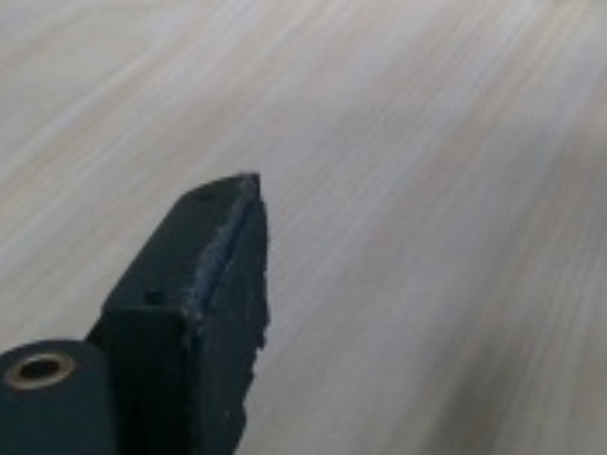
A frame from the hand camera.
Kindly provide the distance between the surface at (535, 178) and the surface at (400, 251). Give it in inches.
1.8 inches
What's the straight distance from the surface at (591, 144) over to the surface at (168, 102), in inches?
4.8 inches
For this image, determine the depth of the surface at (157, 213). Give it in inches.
7.7 inches
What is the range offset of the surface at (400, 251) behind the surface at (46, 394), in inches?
4.7 inches
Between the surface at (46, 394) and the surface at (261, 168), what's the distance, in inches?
5.5 inches
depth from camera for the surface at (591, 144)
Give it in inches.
8.2 inches
